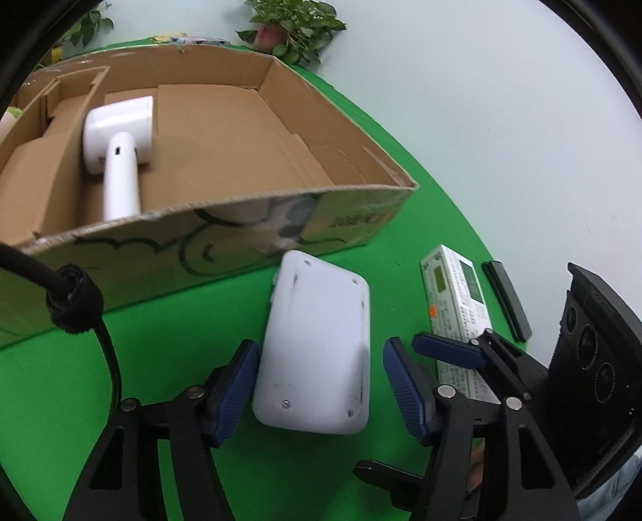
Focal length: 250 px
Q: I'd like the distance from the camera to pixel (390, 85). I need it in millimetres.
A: 506 millimeters or so.
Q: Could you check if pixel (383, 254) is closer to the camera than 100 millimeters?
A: Nope.
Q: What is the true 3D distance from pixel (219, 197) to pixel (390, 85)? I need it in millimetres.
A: They're about 645 millimeters apart.
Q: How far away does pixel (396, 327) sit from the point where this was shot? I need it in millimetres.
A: That's 176 millimeters.
